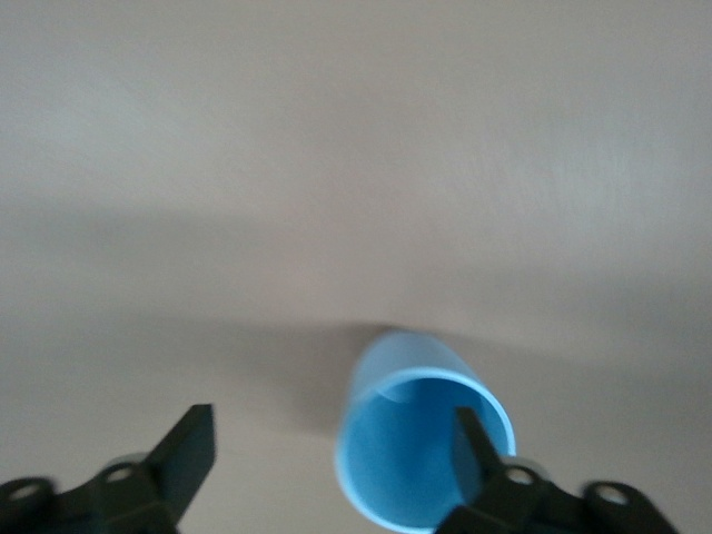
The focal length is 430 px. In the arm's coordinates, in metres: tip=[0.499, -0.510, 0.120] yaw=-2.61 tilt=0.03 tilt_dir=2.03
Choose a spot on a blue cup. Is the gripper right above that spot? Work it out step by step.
Blue cup: at (414, 455)
Where the gripper would land: (344, 346)
Offset right in the image ≈ 0.038 m
Offset up in the image ≈ -0.042 m
Image right, in the arm's axes = (cos(yaw), sin(yaw)) = (cos(-2.61), sin(-2.61)) = (-0.862, -0.507)
Image up, in the arm's axes = (-sin(yaw), cos(yaw)) = (0.507, -0.862)
Move = offset right × image right + offset up × image up = 0.038 × (-0.862, -0.507) + (-0.042) × (0.507, -0.862) = (-0.054, 0.017) m
Goal = tip + move = (0.499, -0.510) + (-0.054, 0.017) = (0.445, -0.493) m
Length of the move = √((-0.054)² + 0.017²) = 0.057 m
Lined up (within 0.02 m)? 0.057 ≥ 0.02, so no
